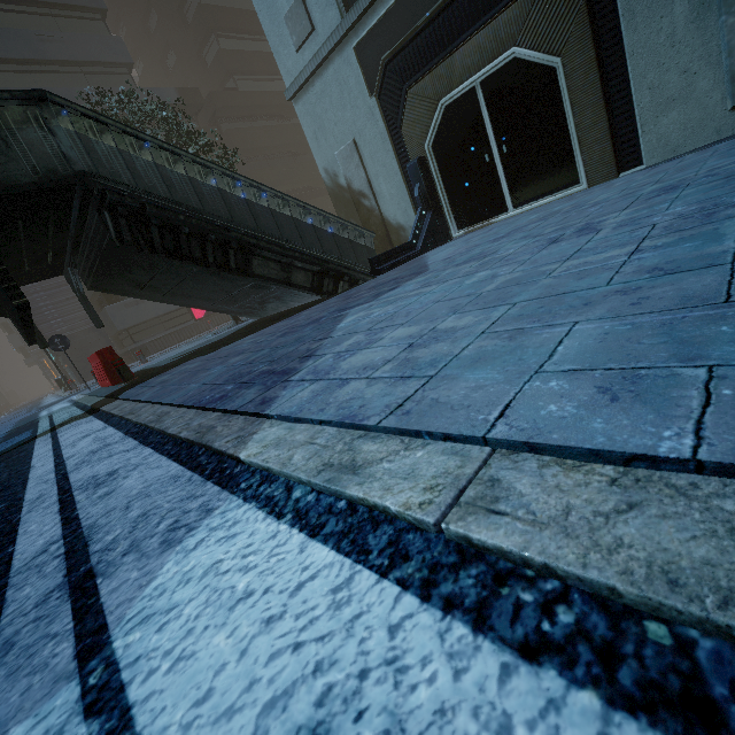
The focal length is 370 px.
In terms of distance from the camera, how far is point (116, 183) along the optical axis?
5480mm

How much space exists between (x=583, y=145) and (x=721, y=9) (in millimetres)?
2403

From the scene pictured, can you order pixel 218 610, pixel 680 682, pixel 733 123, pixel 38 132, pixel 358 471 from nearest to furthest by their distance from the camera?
1. pixel 680 682
2. pixel 218 610
3. pixel 358 471
4. pixel 38 132
5. pixel 733 123

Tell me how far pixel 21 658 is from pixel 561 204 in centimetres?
827

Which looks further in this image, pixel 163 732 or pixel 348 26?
pixel 348 26

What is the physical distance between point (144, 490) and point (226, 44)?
38.5m

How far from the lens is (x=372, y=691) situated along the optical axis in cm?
56

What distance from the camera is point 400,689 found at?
0.55 meters

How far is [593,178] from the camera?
791 cm

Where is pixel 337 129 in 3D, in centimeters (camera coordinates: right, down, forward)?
(-96, -751, 1159)

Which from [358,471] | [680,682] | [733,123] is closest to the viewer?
[680,682]

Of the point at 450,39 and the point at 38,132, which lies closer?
the point at 38,132

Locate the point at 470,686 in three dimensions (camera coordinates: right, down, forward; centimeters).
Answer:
(15, 46, 53)

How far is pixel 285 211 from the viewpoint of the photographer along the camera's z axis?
24.3 ft

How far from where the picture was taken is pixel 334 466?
117cm

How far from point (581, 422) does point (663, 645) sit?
1.49ft

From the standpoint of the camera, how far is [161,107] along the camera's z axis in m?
12.2

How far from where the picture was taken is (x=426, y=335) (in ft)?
6.82

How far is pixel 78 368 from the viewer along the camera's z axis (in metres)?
23.4

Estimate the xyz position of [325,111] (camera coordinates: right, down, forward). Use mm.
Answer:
(-1320, -8045, 11570)

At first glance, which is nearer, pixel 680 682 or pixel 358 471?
pixel 680 682

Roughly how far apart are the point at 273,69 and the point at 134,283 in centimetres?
3238

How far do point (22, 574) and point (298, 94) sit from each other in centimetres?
1435
